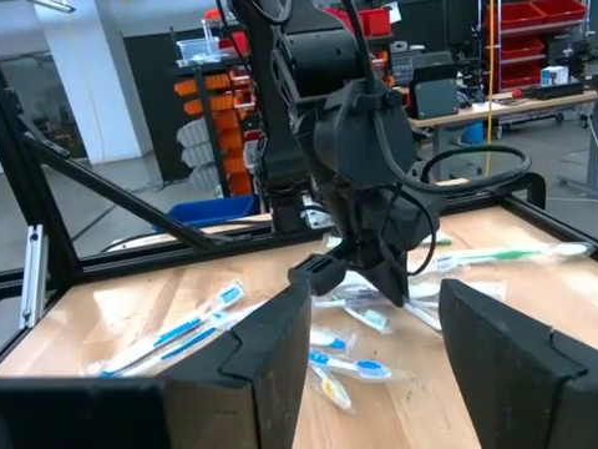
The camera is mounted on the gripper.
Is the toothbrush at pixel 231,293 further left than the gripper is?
Yes.
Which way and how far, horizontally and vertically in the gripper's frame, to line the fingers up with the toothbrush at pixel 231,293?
14.1 cm left / 20.0 cm down.
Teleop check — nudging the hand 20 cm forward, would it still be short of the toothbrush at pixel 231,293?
Yes.
